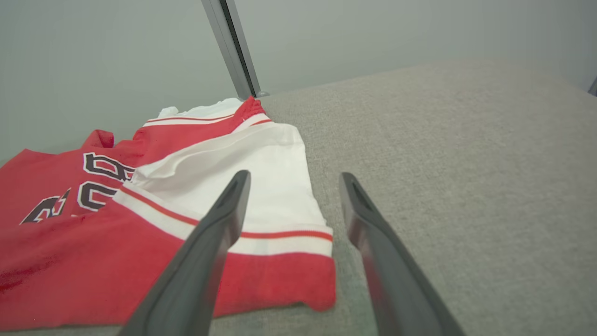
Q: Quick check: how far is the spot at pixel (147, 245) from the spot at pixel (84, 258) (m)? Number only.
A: 0.042
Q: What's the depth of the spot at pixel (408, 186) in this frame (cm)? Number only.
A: 15.7
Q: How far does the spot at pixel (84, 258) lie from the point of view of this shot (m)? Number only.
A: 0.135
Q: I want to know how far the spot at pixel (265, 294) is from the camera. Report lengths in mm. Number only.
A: 116
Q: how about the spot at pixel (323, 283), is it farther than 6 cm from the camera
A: yes
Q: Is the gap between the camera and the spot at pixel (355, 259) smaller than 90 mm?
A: no
